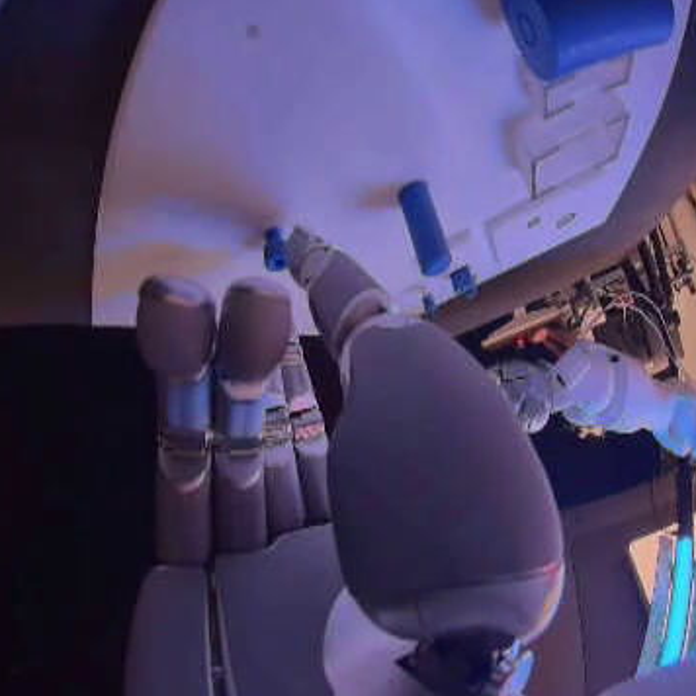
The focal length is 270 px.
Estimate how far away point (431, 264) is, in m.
0.115
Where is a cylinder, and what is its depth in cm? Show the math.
Position in the image: (415, 202)
Edges: (411, 182), (439, 274)
Size in pixels = sqrt((439 - 411)^2 + (274 - 182)^2) = 96 px
Actual size: about 4.1 cm
Distance from the camera = focal length * actual size / size in pixels = 270 * 4.1 / 96 = 11.5 cm
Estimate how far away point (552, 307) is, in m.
1.377
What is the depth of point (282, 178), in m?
0.103
